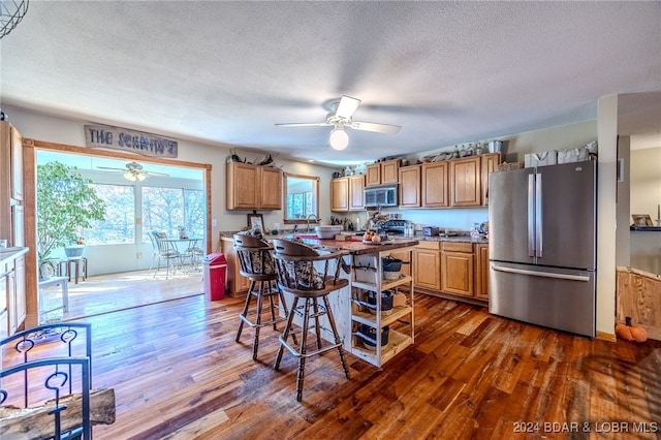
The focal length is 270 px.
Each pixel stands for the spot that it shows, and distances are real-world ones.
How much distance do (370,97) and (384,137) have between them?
139cm

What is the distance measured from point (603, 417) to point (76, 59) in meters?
4.26

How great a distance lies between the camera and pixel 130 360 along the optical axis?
232cm

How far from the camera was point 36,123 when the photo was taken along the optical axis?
116 inches

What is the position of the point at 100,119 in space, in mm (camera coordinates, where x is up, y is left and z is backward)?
(1180, 2694, -3111)

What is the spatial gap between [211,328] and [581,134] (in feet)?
16.4

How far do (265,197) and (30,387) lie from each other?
336 cm

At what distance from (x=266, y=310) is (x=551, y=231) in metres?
3.38

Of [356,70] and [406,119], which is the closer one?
[356,70]

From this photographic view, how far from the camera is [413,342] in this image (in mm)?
2598

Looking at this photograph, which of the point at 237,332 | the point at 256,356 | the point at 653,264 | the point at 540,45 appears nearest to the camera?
the point at 540,45

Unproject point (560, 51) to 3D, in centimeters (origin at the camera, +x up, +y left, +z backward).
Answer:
(117, -159, -184)

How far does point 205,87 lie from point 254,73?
0.54 meters

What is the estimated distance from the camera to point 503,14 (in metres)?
1.51

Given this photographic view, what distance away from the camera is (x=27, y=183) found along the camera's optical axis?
113 inches

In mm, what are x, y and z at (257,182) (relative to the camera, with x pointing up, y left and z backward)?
(651, 1257, -4582)

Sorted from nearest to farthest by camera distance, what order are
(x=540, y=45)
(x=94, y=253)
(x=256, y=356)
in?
(x=540, y=45), (x=256, y=356), (x=94, y=253)

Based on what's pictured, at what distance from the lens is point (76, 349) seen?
254cm

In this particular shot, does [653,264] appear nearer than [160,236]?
Yes

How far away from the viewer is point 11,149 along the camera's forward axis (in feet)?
8.02

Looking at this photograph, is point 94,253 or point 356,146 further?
point 94,253

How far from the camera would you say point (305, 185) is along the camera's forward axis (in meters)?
7.33

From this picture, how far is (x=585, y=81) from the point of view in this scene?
2.26 metres
